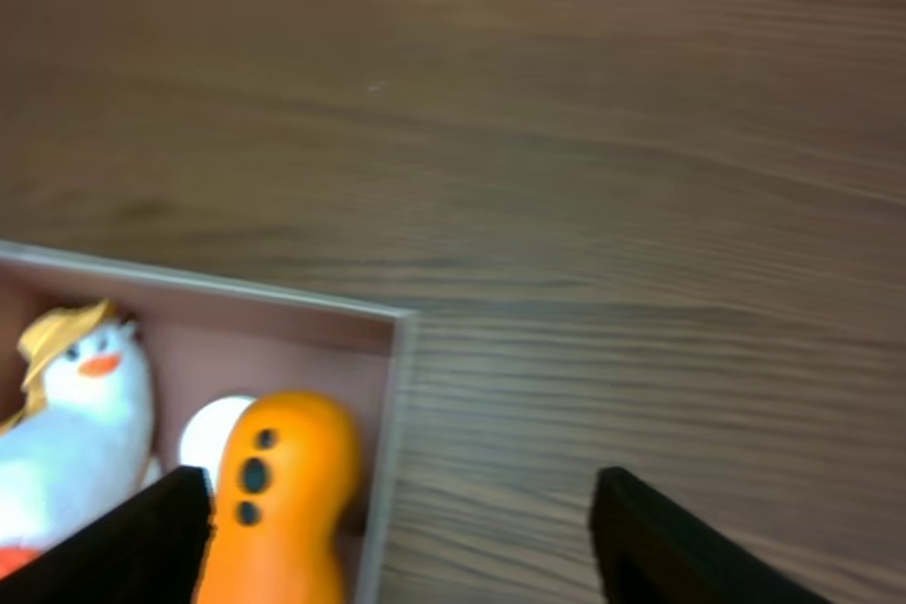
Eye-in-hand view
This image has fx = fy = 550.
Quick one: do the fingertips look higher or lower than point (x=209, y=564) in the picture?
The fingertips are higher in the picture.
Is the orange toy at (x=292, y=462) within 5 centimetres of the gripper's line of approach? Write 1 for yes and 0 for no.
0
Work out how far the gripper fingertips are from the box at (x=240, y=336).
Something like 22.9 centimetres.
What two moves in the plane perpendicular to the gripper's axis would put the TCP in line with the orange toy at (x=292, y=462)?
The gripper should go 4.0 centimetres left and 7.7 centimetres down.
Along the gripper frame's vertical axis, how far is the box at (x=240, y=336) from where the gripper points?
The TCP, moving up or down in the gripper frame to center on the box at (x=240, y=336), needs to go 7.5 centimetres down.
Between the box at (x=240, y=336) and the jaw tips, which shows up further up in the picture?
The box at (x=240, y=336) is further up in the picture.
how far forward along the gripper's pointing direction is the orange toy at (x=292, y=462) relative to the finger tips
About 9.8 centimetres along the axis.
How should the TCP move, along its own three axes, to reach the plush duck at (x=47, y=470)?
The fingertips will meet the plush duck at (x=47, y=470) after a gripper-frame move of 14.1 centimetres left, 8.4 centimetres down and 9.9 centimetres forward.
